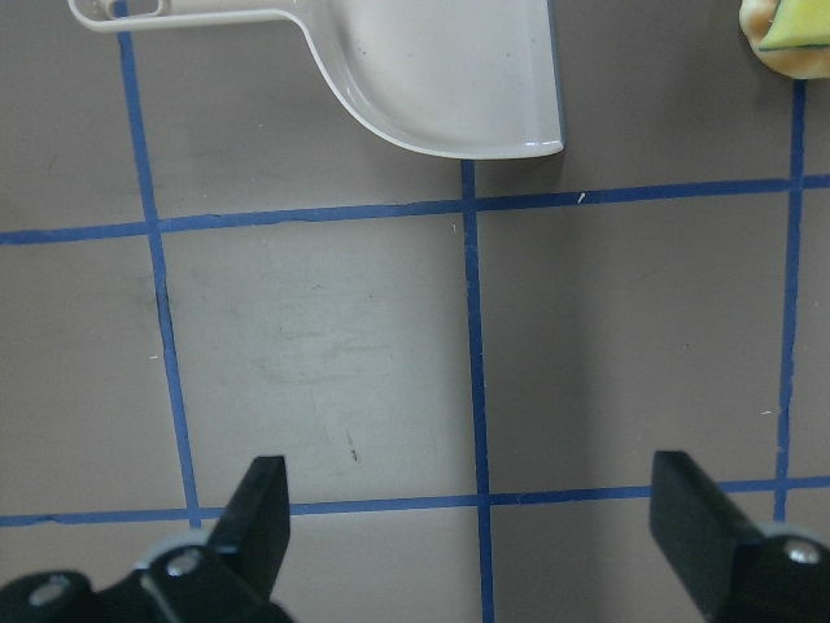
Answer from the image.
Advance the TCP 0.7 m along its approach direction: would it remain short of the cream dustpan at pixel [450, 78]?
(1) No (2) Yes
(1) No
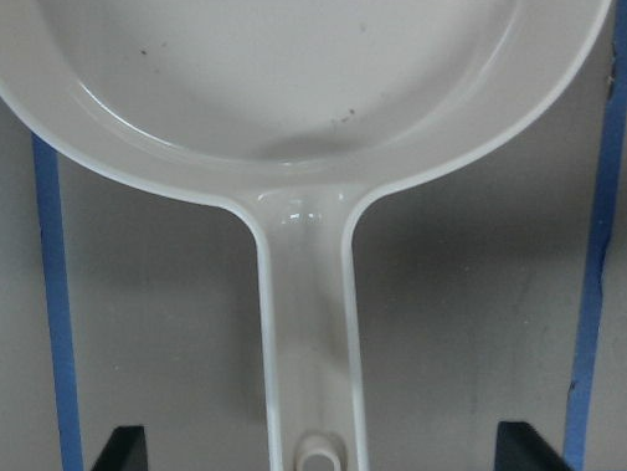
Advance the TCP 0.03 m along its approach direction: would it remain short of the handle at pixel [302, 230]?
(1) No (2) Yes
(2) Yes
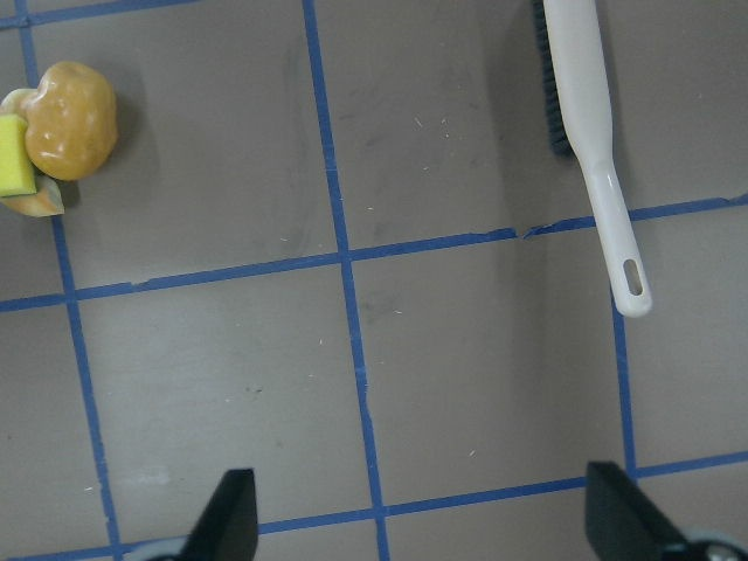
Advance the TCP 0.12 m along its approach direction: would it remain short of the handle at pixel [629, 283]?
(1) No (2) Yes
(2) Yes
